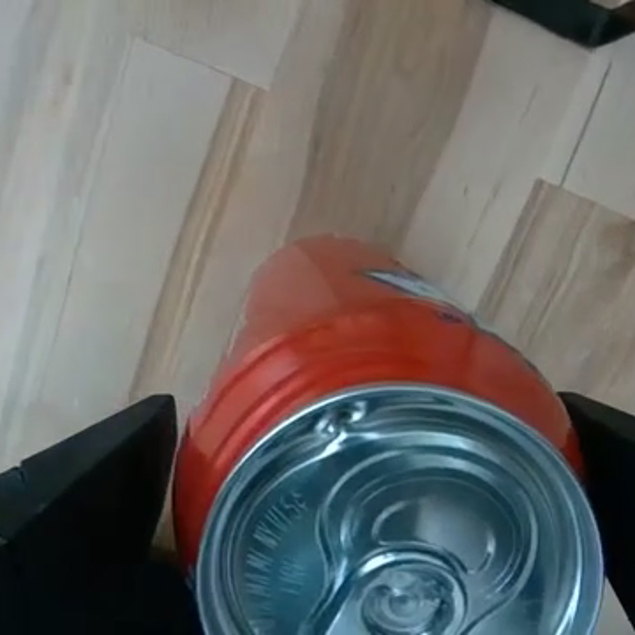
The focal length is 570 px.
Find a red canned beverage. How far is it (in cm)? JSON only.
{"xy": [385, 514], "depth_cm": 8.0}
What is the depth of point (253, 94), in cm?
17.3
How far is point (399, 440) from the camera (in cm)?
7.8
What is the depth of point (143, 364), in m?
0.194
